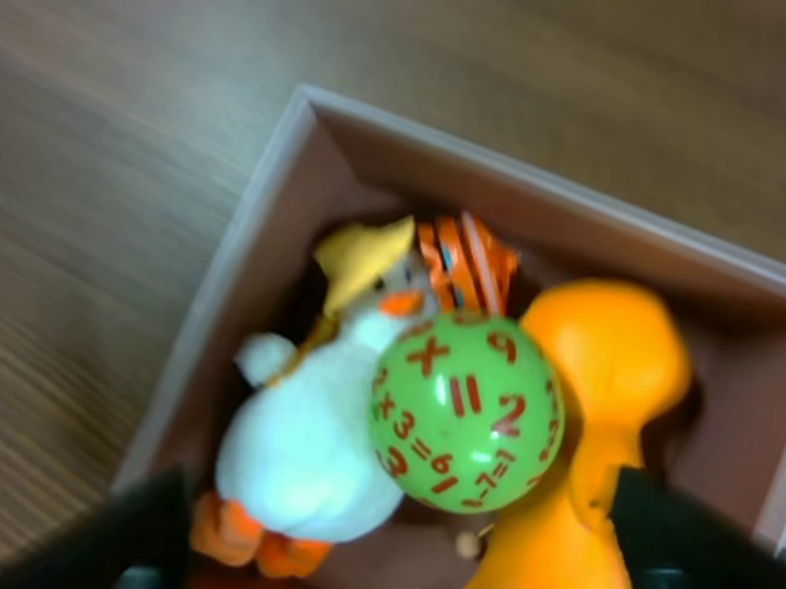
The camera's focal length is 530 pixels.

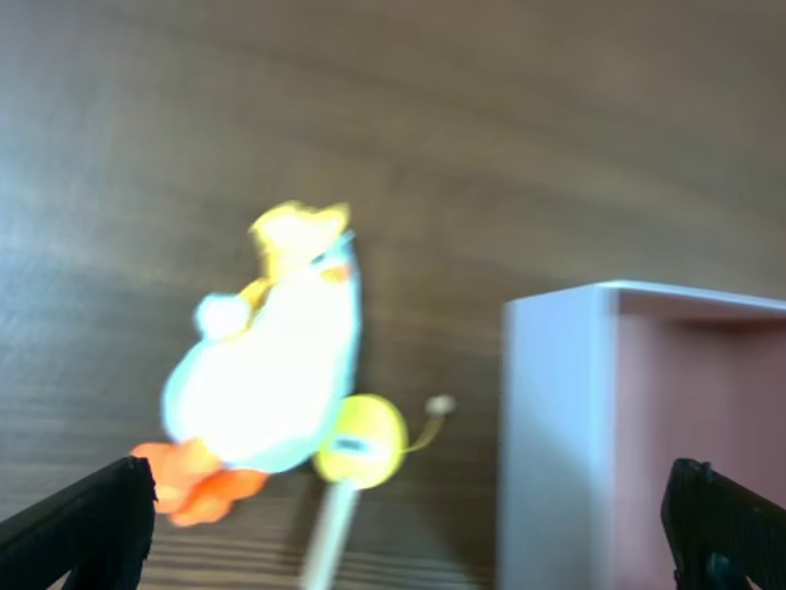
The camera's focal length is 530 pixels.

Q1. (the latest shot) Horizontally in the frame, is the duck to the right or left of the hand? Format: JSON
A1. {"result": "left"}

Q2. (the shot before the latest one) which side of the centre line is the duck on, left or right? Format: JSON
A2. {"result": "right"}

